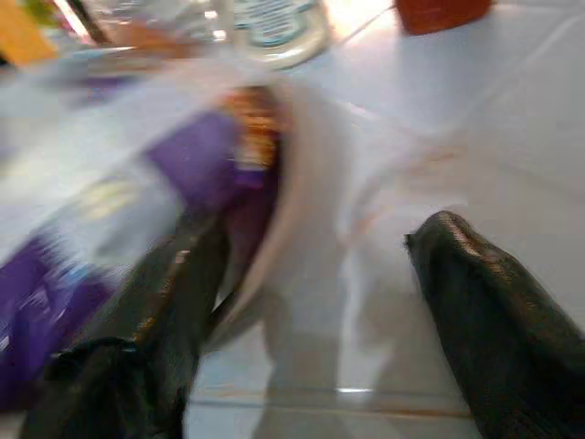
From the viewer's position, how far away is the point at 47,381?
54mm

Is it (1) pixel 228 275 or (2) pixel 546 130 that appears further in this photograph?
(2) pixel 546 130

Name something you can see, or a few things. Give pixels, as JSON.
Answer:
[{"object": "bowl", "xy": [295, 183]}]

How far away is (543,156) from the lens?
119mm

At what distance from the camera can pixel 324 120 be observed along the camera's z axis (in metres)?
0.18

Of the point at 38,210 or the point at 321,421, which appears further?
the point at 38,210

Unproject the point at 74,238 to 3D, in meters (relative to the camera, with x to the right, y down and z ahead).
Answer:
(-0.059, 0.006, 0.100)

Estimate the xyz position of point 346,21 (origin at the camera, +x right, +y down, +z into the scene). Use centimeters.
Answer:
(3.7, -12.9, 24.7)

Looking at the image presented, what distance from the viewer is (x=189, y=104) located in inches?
4.66

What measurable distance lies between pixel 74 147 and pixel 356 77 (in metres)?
0.14

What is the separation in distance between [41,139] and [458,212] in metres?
0.14

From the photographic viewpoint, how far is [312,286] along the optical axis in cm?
11.0

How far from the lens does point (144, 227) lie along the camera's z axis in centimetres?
10.0

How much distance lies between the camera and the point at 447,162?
0.13 m

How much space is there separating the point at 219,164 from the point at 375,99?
99 millimetres

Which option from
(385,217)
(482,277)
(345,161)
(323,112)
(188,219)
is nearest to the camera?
(482,277)

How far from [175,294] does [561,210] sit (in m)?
0.10

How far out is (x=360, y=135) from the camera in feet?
0.52
